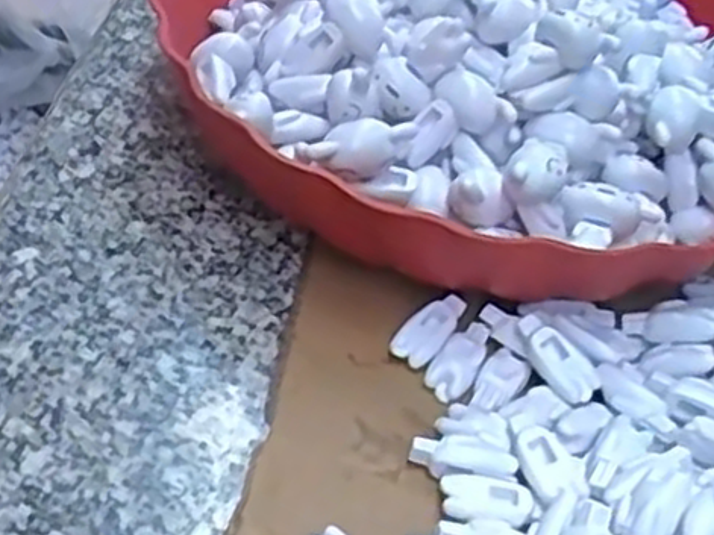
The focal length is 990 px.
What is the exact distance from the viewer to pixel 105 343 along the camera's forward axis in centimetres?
29.3

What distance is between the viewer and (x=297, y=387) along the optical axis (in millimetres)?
296

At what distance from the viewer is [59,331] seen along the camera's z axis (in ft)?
0.958

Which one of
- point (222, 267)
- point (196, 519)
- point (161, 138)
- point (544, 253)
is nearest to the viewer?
point (196, 519)

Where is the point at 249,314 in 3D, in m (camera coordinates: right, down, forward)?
(-0.034, 0.015, 0.315)

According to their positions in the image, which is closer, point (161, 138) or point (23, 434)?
point (23, 434)

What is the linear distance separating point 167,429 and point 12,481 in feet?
0.146

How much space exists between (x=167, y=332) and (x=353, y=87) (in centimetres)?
9.6

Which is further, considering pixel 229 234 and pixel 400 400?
pixel 229 234

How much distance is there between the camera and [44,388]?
27.7 cm

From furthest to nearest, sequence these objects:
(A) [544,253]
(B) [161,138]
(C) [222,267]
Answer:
1. (B) [161,138]
2. (C) [222,267]
3. (A) [544,253]

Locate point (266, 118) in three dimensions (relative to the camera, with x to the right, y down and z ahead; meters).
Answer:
(-0.029, -0.048, 0.319)

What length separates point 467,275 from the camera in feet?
1.011

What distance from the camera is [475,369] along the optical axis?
304mm

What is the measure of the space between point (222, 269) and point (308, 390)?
5.5 cm

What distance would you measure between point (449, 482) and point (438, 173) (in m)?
0.103

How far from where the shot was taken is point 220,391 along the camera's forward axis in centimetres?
29.0

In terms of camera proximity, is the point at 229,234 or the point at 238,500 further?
the point at 229,234

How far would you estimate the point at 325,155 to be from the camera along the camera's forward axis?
308 millimetres

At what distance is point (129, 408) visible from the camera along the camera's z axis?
0.913ft

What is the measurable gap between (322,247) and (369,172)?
3.4cm

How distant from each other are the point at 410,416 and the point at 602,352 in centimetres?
6.0

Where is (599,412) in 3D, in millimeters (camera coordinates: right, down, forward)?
(69, 41, 296)
